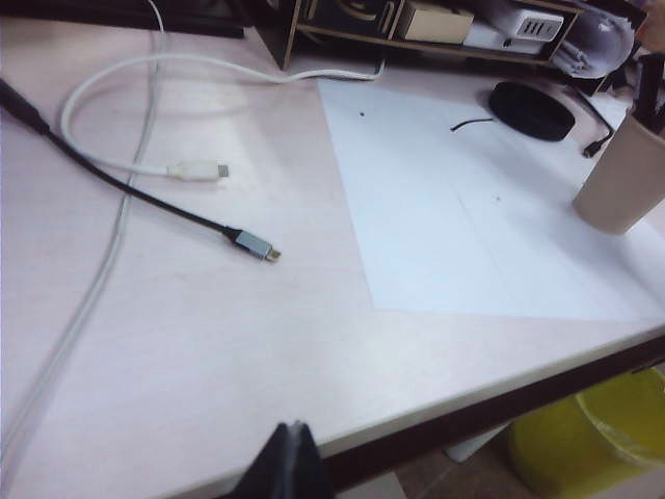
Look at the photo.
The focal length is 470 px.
[INFO] pixel (77, 205) depth (meters): 0.27
[INFO] pixel (152, 261) to pixel (77, 205) dist (meters): 0.06
[INFO] pixel (152, 261) z-depth (meters): 0.26
[INFO] sensor-to-pixel (615, 251) distance (meters): 0.40
